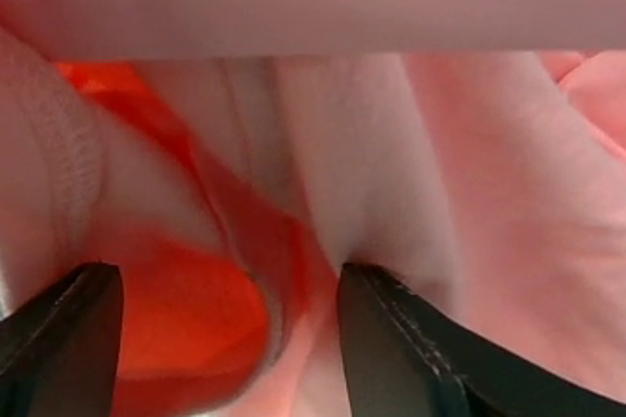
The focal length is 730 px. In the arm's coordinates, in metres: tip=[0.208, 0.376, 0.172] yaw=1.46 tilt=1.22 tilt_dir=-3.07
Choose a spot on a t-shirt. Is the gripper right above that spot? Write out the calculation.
T-shirt: pixel (197, 349)
Going straight down, the gripper lands at: (227, 280)
Error right in the image ≈ -0.011 m
Error up in the image ≈ -0.012 m
Image right, in the arm's axes = (cos(yaw), sin(yaw)) = (cos(1.46), sin(1.46)) = (0.111, 0.994)
Image up, in the arm's axes = (-sin(yaw), cos(yaw)) = (-0.994, 0.111)
Move = error right × image right + error up × image up = -0.011 × (0.111, 0.994) + (-0.012) × (-0.994, 0.111) = (0.011, -0.012) m
New position = tip + move = (0.208, 0.376) + (0.011, -0.012) = (0.219, 0.364) m
Distance to move = √(0.011² + (-0.012)²) = 0.016 m
Lined up (within 0.02 m)? 0.016 < 0.02, so yes
